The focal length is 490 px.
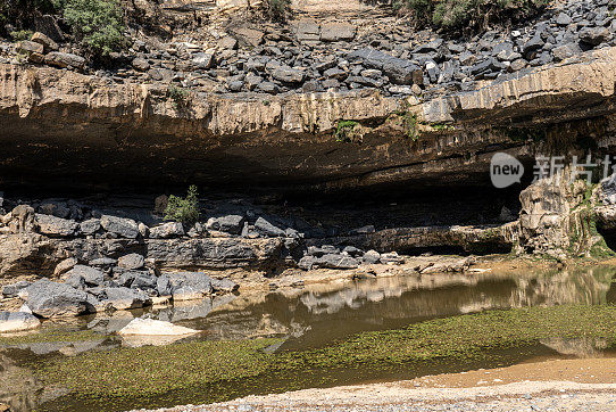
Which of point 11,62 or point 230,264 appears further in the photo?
point 230,264

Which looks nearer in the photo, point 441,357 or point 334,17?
point 441,357

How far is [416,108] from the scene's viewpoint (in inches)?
644

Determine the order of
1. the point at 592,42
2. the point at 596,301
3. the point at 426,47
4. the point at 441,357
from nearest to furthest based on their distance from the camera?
1. the point at 441,357
2. the point at 596,301
3. the point at 592,42
4. the point at 426,47

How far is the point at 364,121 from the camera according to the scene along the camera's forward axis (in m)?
16.4

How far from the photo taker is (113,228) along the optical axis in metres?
15.7

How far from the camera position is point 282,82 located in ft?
56.0

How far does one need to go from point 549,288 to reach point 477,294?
5.65 feet

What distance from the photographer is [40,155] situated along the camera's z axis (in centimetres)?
1571

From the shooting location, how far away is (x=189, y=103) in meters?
15.0

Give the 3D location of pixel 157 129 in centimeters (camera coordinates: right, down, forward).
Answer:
(-473, -242, 1507)

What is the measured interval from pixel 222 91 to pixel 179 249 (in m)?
5.44

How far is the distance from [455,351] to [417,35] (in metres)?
16.5

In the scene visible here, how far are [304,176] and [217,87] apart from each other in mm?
5699

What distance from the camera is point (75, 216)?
15.8 meters

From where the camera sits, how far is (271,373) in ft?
23.1

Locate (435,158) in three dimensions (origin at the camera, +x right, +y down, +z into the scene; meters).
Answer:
(4.72, -1.78, 18.32)

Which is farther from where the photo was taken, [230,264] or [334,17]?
[334,17]

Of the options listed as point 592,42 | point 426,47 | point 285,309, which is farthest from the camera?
point 426,47

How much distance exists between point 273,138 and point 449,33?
392 inches

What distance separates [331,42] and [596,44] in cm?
974

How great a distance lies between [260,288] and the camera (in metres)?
16.2

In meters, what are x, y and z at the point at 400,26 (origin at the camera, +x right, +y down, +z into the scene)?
(4.18, -8.13, 21.88)
